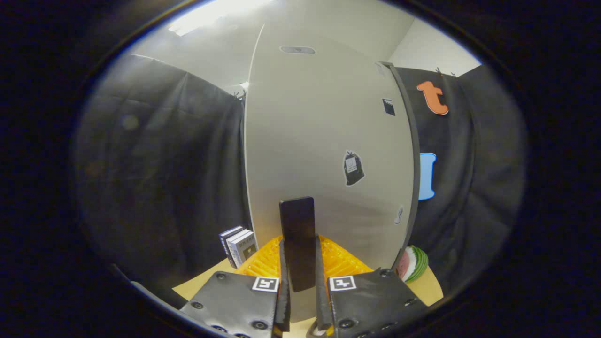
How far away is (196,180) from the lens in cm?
66.2

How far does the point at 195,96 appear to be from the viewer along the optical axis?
61.1 cm

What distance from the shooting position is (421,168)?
662 millimetres

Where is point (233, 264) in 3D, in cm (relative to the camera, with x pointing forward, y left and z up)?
(57.4, 35.4, -50.5)

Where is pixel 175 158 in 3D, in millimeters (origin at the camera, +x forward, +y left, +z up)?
(540, 621, 92)

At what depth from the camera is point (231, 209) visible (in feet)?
2.824

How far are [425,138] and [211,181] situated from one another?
1.218 metres

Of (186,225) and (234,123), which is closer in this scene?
(186,225)

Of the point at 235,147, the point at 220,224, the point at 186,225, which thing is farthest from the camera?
the point at 235,147

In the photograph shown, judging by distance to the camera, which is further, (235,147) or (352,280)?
(235,147)

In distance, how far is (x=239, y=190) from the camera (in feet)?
3.122

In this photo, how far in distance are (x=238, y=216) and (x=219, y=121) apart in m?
0.716

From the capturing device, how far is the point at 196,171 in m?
0.667

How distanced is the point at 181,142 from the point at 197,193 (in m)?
0.317

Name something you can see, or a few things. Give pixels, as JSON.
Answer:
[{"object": "oval fitting", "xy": [297, 49]}, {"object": "shoe cabinet door", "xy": [324, 141]}, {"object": "dark strip", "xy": [416, 155]}, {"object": "watermelon-slice toy", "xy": [412, 264]}]

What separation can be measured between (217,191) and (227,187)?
90mm

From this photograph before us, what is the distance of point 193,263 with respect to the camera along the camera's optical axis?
50.4cm

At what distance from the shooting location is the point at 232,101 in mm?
945
